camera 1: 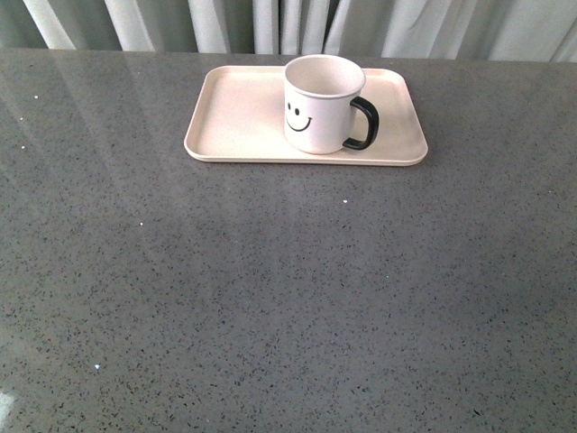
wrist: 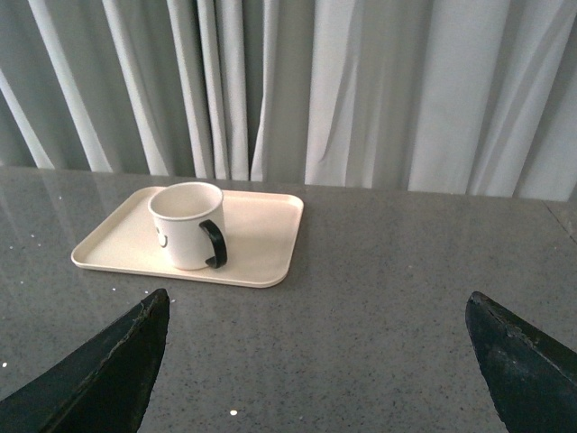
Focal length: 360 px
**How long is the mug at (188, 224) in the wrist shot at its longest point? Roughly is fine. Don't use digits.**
One hundred twenty-two millimetres.

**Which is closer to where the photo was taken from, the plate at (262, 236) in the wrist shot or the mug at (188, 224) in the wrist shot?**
The mug.

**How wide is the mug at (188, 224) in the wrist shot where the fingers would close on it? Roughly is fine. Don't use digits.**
Eighty-two millimetres.

